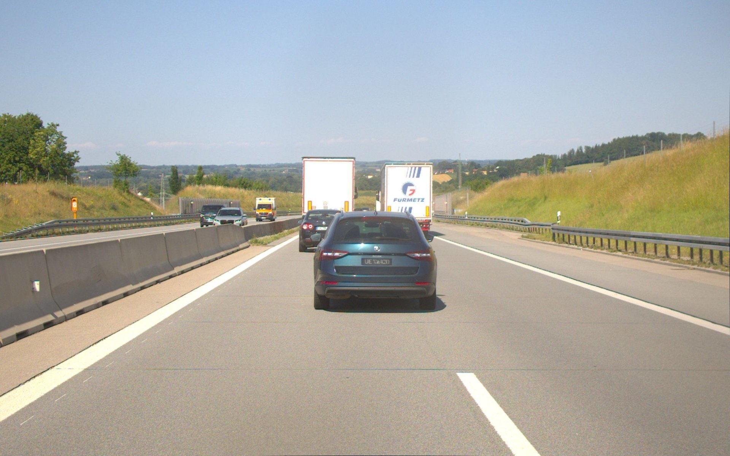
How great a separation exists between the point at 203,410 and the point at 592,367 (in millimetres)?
4425

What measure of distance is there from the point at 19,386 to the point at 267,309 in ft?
26.9

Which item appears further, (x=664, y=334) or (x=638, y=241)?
(x=638, y=241)

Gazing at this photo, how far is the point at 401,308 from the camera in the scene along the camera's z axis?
19.5 meters

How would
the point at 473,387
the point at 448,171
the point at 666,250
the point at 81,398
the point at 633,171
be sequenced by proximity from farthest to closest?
the point at 633,171 > the point at 448,171 > the point at 666,250 > the point at 473,387 > the point at 81,398

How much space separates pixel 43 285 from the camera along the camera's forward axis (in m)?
16.6

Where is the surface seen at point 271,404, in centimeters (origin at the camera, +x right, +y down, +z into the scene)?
(-71, 140, 1012)

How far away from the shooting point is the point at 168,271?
2733 cm

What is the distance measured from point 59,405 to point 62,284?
8.22 metres

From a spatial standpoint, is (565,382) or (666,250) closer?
(565,382)

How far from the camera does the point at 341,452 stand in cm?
805

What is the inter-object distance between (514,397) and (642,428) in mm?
1742

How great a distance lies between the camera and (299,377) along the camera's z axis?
1173 centimetres

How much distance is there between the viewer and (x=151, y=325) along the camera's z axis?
1678 centimetres

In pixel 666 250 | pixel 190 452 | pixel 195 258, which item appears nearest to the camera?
pixel 190 452

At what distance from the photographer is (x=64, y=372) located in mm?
11972

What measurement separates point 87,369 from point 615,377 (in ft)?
16.1

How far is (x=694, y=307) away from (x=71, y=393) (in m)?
12.3

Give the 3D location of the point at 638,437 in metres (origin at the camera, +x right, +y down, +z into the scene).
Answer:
(1.84, 1.42, 8.69)

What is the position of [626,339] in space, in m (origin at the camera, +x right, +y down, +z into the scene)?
(3.11, 1.35, 15.34)

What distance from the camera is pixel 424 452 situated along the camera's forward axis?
820cm

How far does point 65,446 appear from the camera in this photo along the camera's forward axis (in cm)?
836
